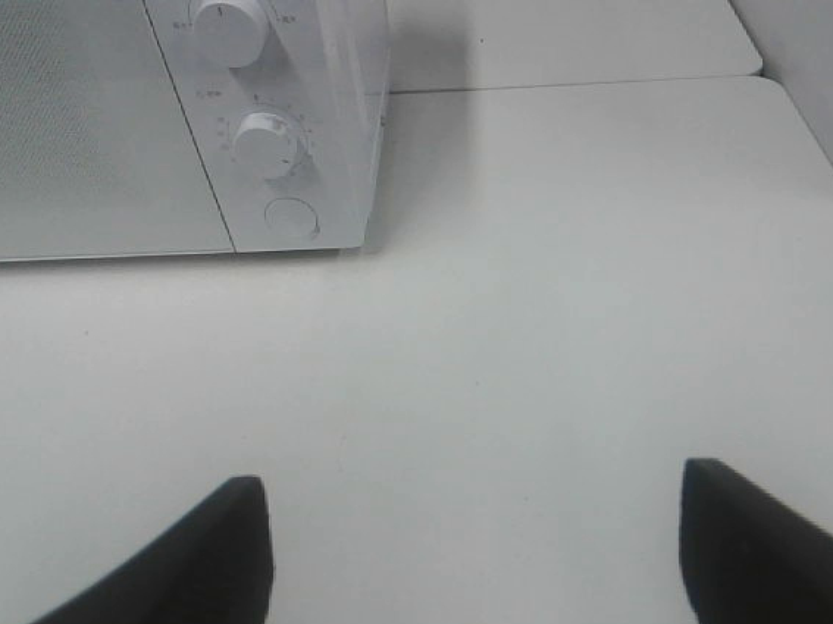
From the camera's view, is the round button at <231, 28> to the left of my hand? Yes
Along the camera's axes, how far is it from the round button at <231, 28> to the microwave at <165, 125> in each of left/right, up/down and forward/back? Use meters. Left 0.058 metres / down 0.036 metres / forward 0.056 metres
